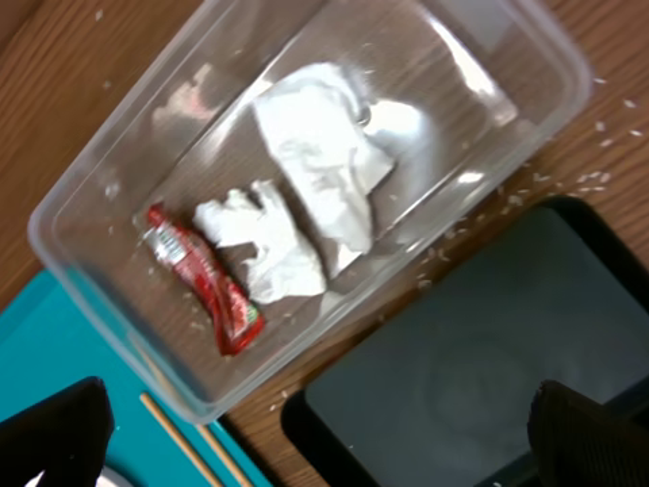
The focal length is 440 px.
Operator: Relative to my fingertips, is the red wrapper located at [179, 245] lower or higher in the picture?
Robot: higher
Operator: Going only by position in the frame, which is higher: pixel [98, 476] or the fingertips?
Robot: the fingertips
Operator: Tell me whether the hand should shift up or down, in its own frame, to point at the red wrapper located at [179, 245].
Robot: down
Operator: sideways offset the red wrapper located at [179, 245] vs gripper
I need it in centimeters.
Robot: 11.3 left
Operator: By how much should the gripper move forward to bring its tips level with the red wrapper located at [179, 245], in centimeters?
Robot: 24.7
